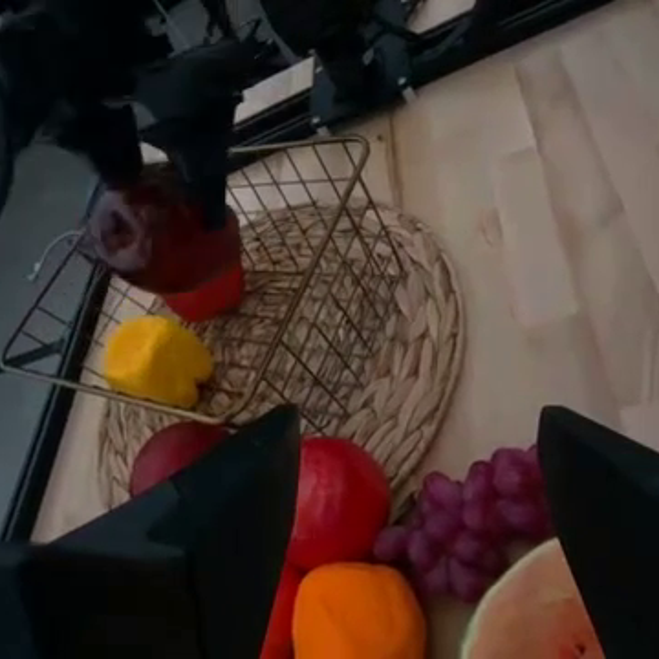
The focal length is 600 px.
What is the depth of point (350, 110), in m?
0.661
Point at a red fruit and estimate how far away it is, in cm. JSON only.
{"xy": [345, 496], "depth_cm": 34.0}
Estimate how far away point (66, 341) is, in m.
0.662
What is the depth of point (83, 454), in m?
0.573
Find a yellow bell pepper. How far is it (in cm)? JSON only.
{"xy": [158, 359], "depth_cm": 47.7}
